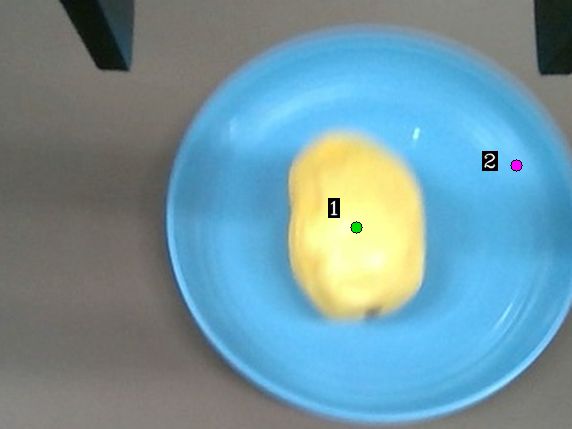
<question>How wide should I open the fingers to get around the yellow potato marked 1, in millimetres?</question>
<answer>about 59 mm</answer>
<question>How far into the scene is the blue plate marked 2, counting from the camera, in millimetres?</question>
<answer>about 346 mm</answer>
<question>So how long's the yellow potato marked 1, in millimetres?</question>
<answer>about 86 mm</answer>
